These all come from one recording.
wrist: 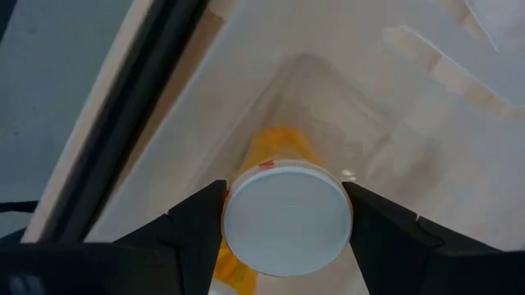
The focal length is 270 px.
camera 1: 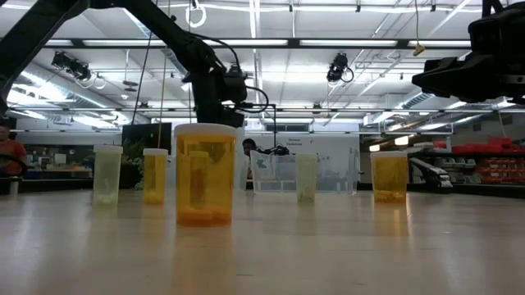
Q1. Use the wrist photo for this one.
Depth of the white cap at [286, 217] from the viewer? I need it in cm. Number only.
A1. 9.4

